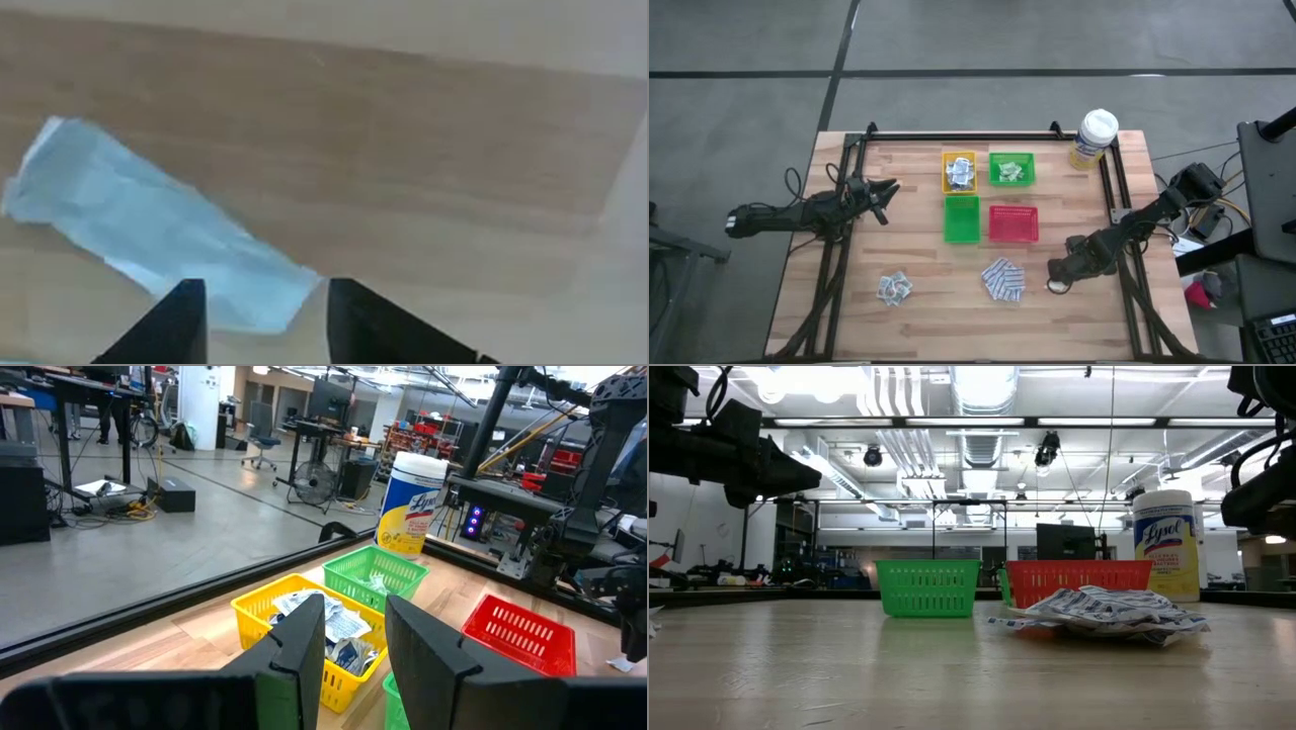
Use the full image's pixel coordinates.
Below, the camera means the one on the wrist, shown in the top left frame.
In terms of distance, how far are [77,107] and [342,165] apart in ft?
0.150

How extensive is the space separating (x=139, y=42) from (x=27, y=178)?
0.032 meters

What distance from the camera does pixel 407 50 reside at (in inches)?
3.97

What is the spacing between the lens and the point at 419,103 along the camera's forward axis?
0.105 meters

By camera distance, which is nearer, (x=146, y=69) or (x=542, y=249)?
(x=146, y=69)

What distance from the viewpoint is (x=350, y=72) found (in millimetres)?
101

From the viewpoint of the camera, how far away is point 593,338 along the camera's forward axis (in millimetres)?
132

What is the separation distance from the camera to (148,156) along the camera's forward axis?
0.103 meters

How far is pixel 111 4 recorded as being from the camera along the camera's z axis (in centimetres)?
9.1

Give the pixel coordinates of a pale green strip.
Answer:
[151,230]

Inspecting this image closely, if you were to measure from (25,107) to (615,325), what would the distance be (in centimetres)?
11.9

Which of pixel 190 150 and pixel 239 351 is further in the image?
pixel 239 351

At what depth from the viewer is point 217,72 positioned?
9.8 cm

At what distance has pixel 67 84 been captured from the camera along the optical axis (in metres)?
0.095

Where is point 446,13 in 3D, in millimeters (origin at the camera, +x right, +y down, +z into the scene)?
(18, -25, 99)

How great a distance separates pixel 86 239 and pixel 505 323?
0.083 m

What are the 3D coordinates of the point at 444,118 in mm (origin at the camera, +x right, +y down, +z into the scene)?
(19, -10, 107)
